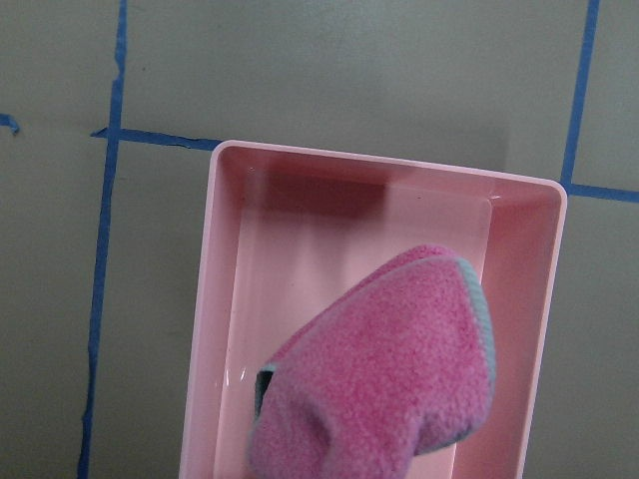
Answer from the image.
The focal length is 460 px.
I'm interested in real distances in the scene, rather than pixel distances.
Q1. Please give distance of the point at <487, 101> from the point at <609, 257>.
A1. 18.7 cm.

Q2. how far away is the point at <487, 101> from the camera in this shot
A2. 41.4 cm.

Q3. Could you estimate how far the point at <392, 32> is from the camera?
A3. 40.6 cm.

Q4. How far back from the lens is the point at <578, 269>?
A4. 43.2 cm.

